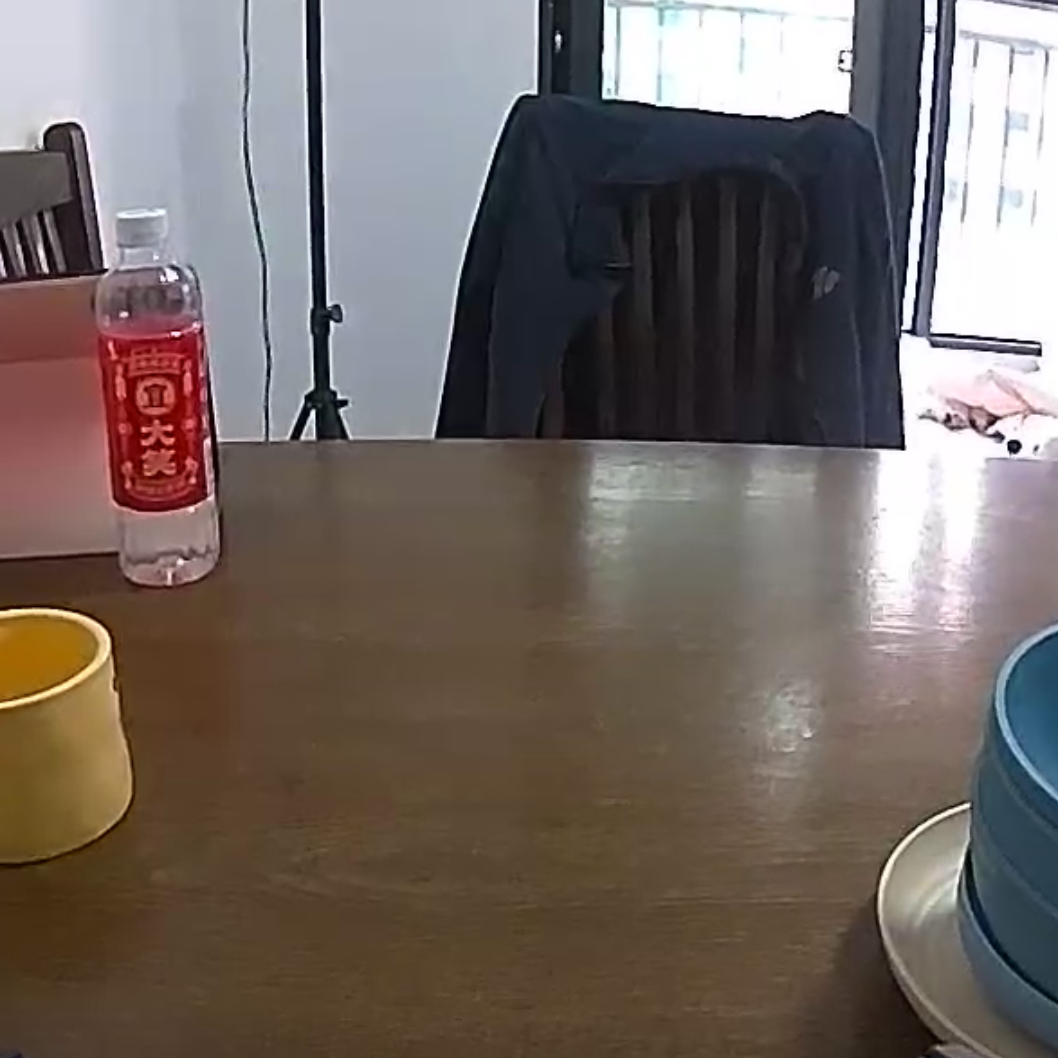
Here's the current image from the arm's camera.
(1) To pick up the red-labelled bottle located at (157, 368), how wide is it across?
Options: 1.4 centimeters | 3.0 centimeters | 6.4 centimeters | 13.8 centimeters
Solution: 6.4 centimeters
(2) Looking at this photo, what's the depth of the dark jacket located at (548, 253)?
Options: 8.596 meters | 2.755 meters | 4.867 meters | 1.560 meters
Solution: 1.560 meters
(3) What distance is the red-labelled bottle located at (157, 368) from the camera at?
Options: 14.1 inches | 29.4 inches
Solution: 29.4 inches
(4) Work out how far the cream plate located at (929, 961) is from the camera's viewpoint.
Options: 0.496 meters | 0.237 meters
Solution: 0.496 meters
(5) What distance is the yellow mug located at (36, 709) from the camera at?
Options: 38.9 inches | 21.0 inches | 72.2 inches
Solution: 21.0 inches
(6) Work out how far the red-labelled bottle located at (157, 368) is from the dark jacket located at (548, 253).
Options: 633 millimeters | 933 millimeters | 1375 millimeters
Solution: 933 millimeters
